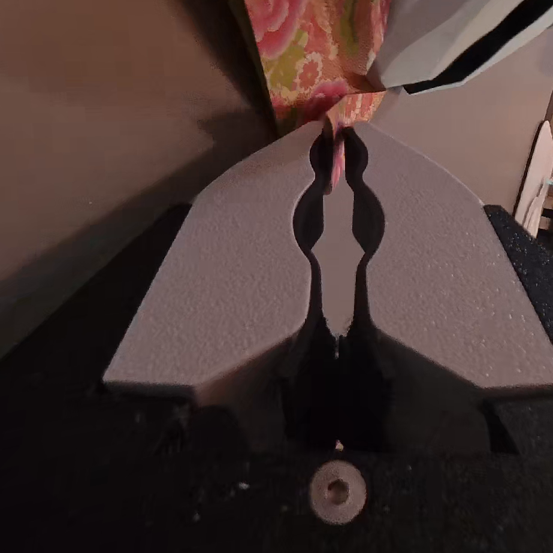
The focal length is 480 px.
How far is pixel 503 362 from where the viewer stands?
2.68 inches

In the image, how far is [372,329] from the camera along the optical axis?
74mm

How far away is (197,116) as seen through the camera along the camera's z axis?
0.11 meters

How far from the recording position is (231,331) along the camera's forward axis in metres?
0.08

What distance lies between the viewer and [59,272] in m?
0.10
